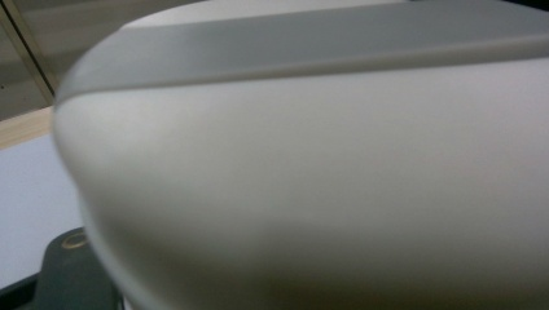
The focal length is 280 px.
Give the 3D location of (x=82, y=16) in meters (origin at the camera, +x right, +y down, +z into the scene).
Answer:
(-0.754, -0.546, 1.091)

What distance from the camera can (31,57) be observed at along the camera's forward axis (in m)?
1.038

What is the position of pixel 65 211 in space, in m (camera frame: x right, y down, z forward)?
(-0.126, 0.034, 0.167)

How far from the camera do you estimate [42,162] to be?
0.202 m

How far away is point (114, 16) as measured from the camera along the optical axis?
116.5 centimetres

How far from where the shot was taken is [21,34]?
39.11 inches

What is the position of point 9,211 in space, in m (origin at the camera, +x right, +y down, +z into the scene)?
(-0.158, 0.034, 0.167)

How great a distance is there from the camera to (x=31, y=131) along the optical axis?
0.271m

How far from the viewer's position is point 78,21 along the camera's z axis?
1089mm

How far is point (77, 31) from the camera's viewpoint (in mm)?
1100

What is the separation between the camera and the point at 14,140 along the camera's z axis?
0.260 metres

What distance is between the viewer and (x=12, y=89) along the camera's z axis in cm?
103.3
